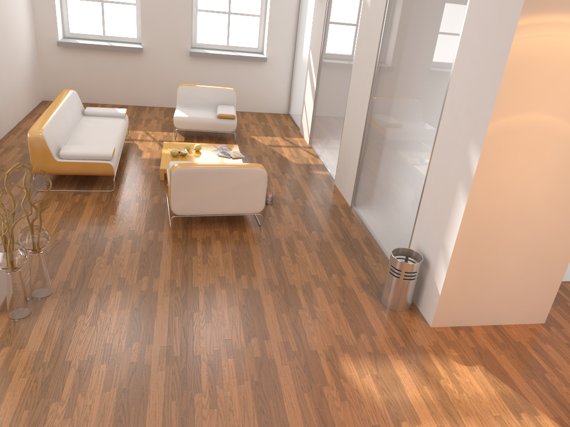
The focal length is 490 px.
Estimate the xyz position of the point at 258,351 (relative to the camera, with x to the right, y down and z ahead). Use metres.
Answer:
(-0.18, 0.94, 3.37)

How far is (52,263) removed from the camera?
4069 mm

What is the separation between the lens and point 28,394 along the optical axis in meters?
2.85

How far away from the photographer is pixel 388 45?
473 cm

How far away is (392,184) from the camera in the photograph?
15.0 feet

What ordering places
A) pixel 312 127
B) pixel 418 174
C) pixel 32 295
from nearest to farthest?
1. pixel 32 295
2. pixel 418 174
3. pixel 312 127

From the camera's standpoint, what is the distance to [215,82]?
28.8 ft

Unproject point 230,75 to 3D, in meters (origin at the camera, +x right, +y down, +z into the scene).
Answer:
(-0.96, -2.45, 8.76)

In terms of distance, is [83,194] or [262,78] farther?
[262,78]

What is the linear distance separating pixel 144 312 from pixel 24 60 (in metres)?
5.66

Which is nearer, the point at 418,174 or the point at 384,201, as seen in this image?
the point at 418,174

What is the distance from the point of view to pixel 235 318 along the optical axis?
12.0 feet

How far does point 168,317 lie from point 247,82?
20.1 ft

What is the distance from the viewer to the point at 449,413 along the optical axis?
304cm

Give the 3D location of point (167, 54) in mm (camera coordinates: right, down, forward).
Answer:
(-2010, -2713, 8427)

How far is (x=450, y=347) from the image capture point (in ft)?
11.8

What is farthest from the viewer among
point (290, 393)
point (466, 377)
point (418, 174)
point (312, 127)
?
point (312, 127)

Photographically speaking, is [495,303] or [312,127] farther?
[312,127]

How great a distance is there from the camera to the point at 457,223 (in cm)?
345

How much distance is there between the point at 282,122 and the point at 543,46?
6015mm

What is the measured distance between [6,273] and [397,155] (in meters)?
3.26

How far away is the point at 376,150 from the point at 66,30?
6168mm

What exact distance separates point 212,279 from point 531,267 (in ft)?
8.15
